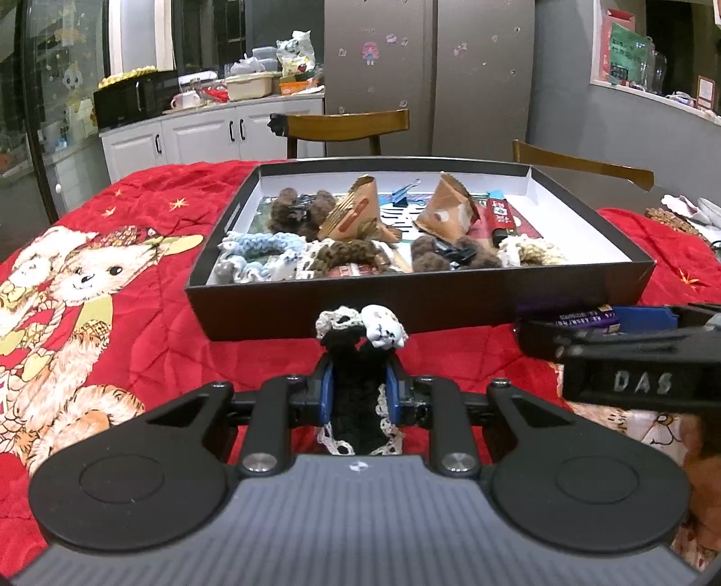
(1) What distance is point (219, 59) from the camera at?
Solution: 173.6 centimeters.
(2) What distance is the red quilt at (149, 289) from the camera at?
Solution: 23.2 centimeters.
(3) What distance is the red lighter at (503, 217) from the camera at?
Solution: 28.5 centimeters.
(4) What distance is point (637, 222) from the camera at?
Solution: 31.5 centimeters.
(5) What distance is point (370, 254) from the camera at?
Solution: 23.5 centimeters.
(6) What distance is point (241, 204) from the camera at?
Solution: 28.1 centimeters.
